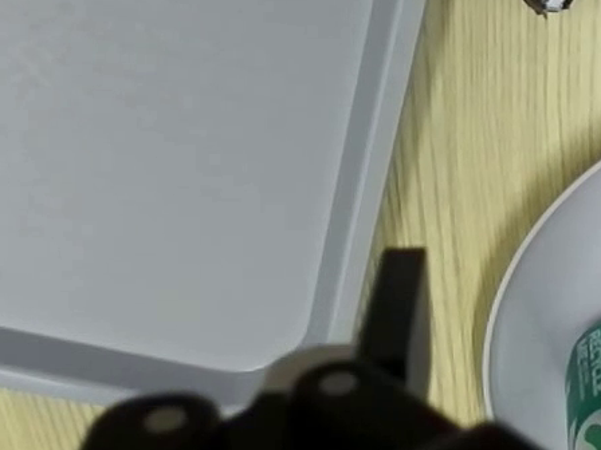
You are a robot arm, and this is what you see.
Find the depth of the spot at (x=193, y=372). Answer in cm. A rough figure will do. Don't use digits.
forty-six centimetres
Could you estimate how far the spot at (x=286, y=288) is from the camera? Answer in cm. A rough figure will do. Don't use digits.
forty-three centimetres
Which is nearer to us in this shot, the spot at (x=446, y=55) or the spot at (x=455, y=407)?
the spot at (x=446, y=55)
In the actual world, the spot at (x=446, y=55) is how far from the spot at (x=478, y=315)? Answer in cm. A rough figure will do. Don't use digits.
twelve centimetres
